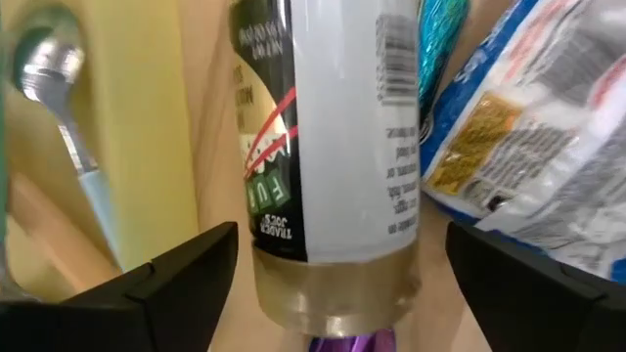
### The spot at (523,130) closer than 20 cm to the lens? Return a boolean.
true

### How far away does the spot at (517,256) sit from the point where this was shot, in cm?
about 7.7 cm

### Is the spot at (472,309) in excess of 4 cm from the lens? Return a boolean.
true

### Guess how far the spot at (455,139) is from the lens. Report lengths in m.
about 0.113 m

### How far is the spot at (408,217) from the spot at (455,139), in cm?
about 4.1 cm

